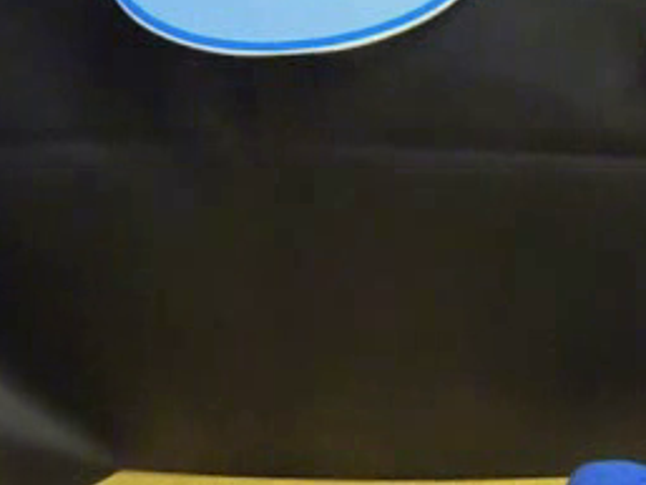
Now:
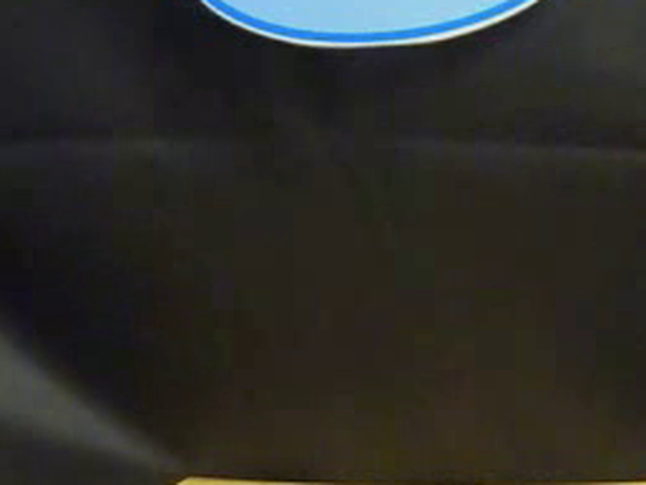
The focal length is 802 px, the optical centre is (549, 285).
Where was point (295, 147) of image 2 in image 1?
[214, 152]
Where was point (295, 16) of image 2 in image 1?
[213, 25]
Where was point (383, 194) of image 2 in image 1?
[298, 197]
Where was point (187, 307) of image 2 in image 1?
[114, 306]
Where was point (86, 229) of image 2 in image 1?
[20, 231]
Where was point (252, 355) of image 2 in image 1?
[176, 352]
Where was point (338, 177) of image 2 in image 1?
[255, 181]
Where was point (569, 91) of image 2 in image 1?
[476, 97]
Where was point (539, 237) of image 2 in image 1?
[447, 239]
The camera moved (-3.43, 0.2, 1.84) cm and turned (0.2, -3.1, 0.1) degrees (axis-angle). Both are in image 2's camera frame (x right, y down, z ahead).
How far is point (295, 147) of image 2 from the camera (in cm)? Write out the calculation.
In image 1: (214, 152)
Lens distortion: too large to triangulate
Depth by eye ≈ 51.7 cm
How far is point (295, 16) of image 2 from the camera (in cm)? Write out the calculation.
In image 1: (213, 25)
Lens distortion: too large to triangulate
Depth by eye ≈ 48.3 cm
